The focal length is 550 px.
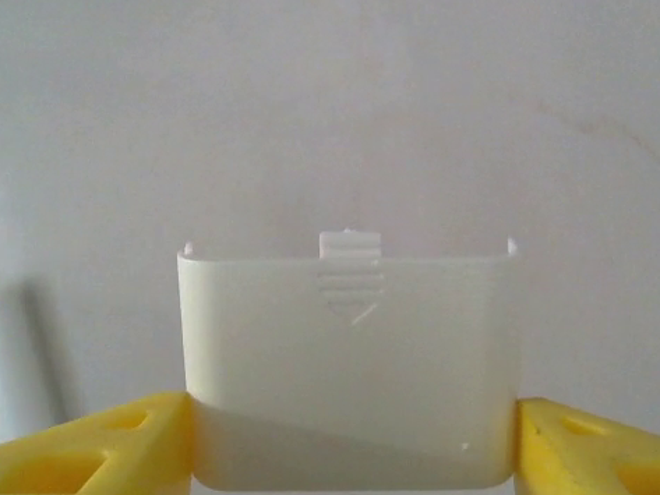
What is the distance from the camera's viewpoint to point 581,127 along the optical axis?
20.1 cm

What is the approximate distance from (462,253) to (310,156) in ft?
0.215

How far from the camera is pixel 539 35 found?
197mm

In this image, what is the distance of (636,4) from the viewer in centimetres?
19.9

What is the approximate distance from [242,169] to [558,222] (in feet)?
0.389

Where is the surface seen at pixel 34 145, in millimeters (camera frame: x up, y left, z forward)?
(34, 99, 185)

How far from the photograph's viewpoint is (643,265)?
20.7 centimetres

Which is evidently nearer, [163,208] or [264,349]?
[264,349]

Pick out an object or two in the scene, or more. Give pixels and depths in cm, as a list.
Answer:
- small cream battery cover [350,366]: 8.4 cm

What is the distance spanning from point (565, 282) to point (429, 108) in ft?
0.274

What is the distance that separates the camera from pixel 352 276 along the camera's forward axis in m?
0.082

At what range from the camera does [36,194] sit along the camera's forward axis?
186 mm

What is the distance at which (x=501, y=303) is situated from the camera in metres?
0.082

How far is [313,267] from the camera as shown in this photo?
0.082 m

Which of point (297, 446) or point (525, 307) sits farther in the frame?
point (525, 307)

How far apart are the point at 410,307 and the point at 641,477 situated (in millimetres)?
37

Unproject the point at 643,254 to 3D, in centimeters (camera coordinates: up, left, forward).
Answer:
(-0.3, -12.1, 20.7)
